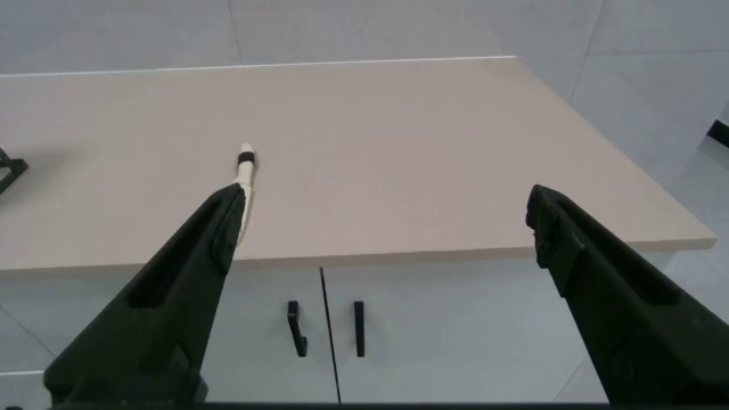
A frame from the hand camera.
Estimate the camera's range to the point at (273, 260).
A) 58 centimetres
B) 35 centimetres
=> B
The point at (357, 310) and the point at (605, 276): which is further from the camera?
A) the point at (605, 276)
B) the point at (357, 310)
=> B
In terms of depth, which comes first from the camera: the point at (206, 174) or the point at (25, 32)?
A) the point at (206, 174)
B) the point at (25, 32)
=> A
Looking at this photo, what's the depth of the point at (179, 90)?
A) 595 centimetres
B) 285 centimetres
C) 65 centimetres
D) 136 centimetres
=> C
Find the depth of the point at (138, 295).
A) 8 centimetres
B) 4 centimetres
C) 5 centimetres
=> A
